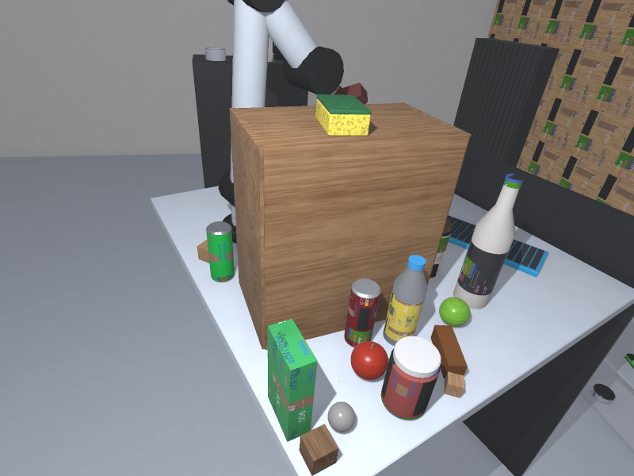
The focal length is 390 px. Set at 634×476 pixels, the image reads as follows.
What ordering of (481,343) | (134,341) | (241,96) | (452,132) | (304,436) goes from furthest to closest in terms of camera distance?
(134,341) → (241,96) → (481,343) → (452,132) → (304,436)

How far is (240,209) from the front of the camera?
0.715 m

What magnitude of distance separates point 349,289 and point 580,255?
739 millimetres

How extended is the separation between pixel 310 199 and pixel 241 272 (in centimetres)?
31.5

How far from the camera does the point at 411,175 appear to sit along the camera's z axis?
0.629 metres

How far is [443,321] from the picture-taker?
817 millimetres

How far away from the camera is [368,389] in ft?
2.177

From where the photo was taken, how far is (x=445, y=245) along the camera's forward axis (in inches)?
35.09

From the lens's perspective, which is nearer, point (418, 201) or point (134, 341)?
point (418, 201)

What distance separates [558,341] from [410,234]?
403 millimetres

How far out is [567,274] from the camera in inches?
39.16

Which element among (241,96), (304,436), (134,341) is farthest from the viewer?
(134,341)

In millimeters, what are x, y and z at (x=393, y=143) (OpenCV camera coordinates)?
(116, -142, 582)

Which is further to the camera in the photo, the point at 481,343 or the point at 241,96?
the point at 241,96

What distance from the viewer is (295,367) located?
1.615ft

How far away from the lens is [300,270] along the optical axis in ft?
2.128

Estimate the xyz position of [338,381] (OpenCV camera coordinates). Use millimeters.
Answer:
(38, 250, 674)

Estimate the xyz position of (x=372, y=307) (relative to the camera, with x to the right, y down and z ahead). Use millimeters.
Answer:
(97, 123, 682)

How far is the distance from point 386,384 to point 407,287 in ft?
0.547

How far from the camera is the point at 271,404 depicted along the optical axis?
0.626 m

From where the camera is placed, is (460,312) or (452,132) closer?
(452,132)

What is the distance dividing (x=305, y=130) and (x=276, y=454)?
4.275 ft

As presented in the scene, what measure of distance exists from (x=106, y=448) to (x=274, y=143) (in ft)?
4.784
